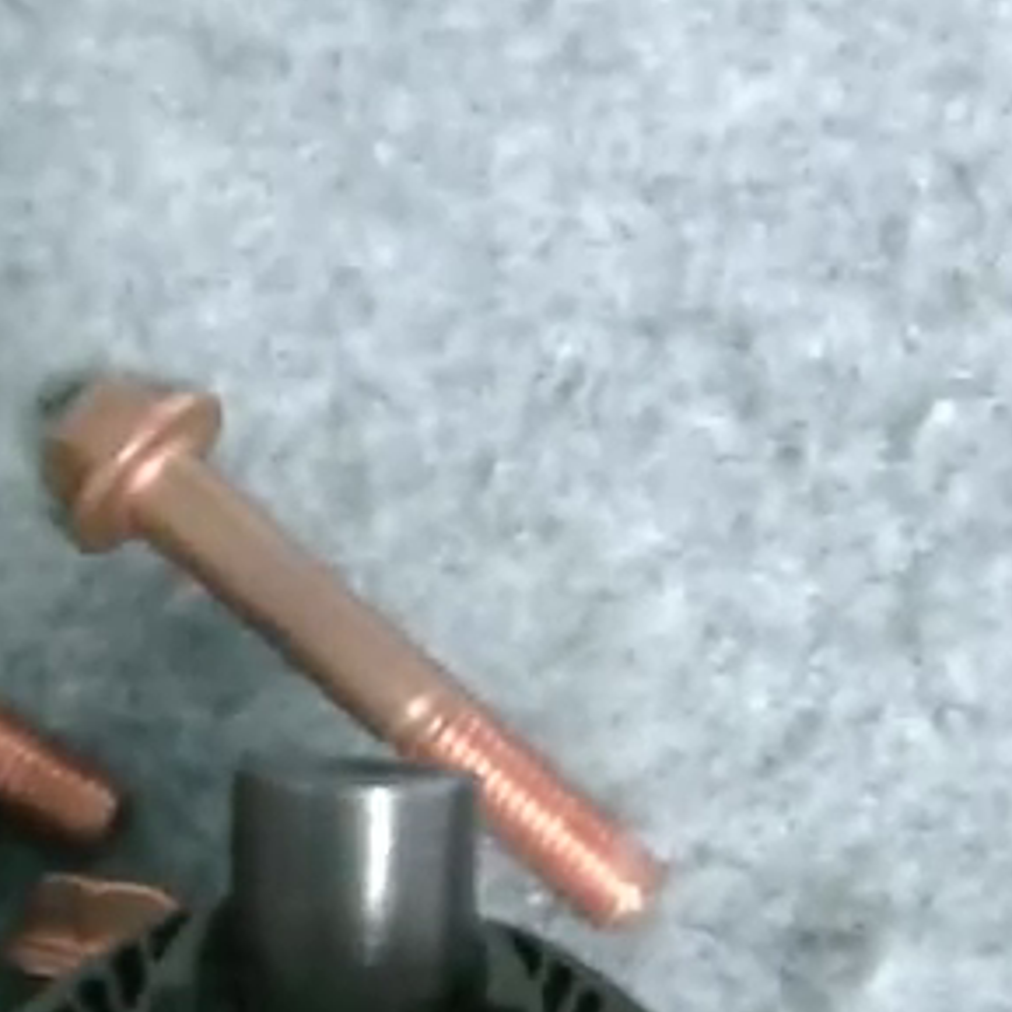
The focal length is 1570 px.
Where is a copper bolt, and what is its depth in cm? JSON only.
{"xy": [127, 439], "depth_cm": 15.1}
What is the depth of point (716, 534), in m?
0.17
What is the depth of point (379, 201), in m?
0.17
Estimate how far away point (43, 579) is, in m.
0.16
